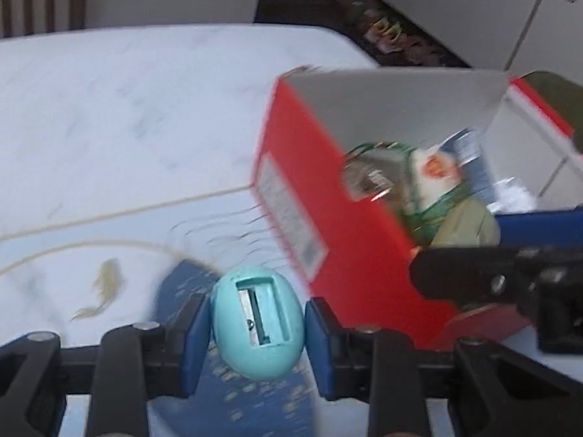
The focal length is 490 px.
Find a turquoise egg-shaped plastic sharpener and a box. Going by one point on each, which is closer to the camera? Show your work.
Turquoise egg-shaped plastic sharpener: at (258, 314), depth ≈ 15.0 cm
Box: at (353, 253), depth ≈ 28.1 cm
Compare the depths: 15.0 < 28.1
Closer to the camera: turquoise egg-shaped plastic sharpener
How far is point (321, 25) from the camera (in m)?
2.475
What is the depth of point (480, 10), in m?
1.946
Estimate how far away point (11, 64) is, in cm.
46.6
